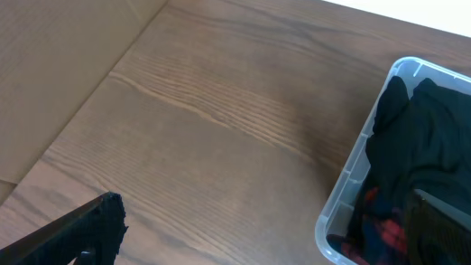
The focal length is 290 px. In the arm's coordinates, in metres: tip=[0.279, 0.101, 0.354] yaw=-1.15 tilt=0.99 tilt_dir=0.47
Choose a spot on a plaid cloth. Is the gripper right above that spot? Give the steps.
Plaid cloth: at (383, 251)
Where the gripper would land: (273, 258)
Gap right in the image ≈ 0.112 m
Gap up in the image ≈ 0.000 m
Image right, in the arm's axes = (cos(yaw), sin(yaw)) = (cos(-1.15), sin(-1.15)) = (0.408, -0.913)
Image up, in the arm's axes = (-sin(yaw), cos(yaw)) = (0.913, 0.408)
Move = gap right · image right + gap up · image up = 0.112 · (0.408, -0.913) + 0.000 · (0.913, 0.408) = (0.046, -0.102) m
Target = tip + move = (0.279, 0.101) + (0.046, -0.102) = (0.325, -0.001) m
Distance to move = √(0.046² + (-0.102)²) = 0.112 m
Lined up (within 0.02 m)? 0.112 ≥ 0.02, so no
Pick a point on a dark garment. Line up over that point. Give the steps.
Dark garment: at (438, 152)
Where the gripper would land: (273, 258)
Gap right in the image ≈ 0.185 m
Gap up in the image ≈ 0.097 m
Image right, in the arm's axes = (cos(yaw), sin(yaw)) = (cos(-1.15), sin(-1.15)) = (0.408, -0.913)
Image up, in the arm's axes = (-sin(yaw), cos(yaw)) = (0.913, 0.408)
Move = gap right · image right + gap up · image up = 0.185 · (0.408, -0.913) + 0.097 · (0.913, 0.408) = (0.164, -0.129) m
Target = tip + move = (0.279, 0.101) + (0.164, -0.129) = (0.443, -0.028) m
Distance to move = √(0.164² + (-0.129)²) = 0.209 m
Lined up before the move (within 0.02 m)? 0.209 ≥ 0.02, so no
